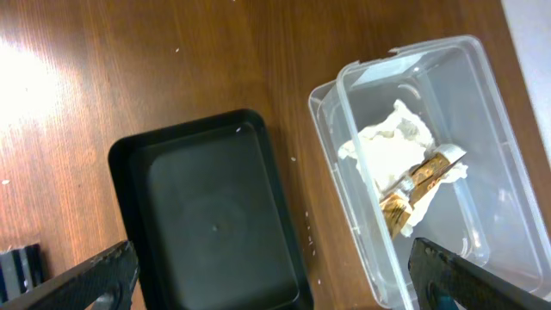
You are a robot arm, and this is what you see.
Query: What is the distance that the fingertips are from the black tray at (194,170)?
(A) 57 centimetres (B) 29 centimetres (C) 111 centimetres (D) 215 centimetres
Result: B
